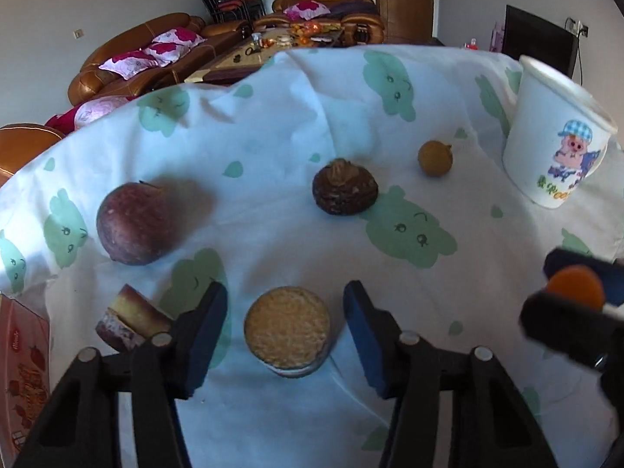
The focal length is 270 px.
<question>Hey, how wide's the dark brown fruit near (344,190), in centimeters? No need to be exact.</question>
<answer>4 cm</answer>
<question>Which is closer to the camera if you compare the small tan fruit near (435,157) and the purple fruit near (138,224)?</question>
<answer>the purple fruit</answer>
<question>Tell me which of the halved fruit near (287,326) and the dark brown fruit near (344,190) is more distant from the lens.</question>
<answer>the dark brown fruit</answer>
